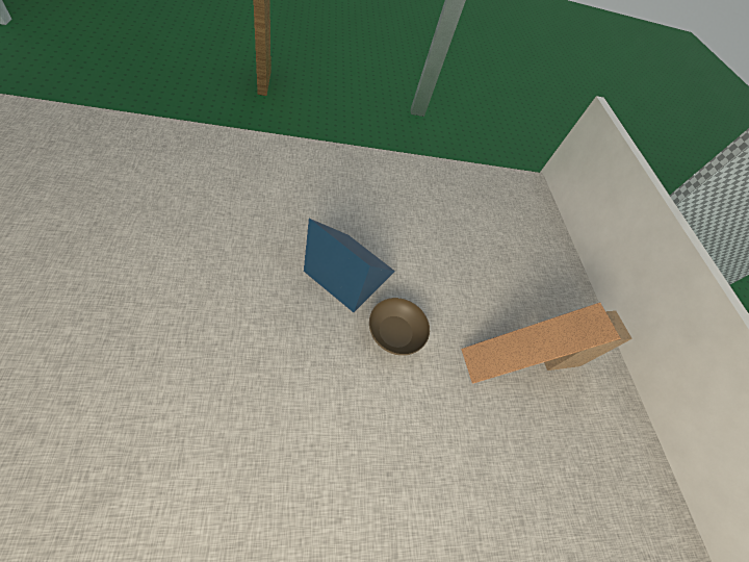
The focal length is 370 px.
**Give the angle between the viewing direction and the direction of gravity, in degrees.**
35

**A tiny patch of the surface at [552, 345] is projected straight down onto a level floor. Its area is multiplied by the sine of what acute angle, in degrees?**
51

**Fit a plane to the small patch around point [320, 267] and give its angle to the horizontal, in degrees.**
90

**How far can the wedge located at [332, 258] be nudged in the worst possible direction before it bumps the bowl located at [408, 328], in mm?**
25

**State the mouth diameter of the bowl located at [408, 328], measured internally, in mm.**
104

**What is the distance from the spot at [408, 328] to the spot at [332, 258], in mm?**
187

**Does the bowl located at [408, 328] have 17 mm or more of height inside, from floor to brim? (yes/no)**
Yes.

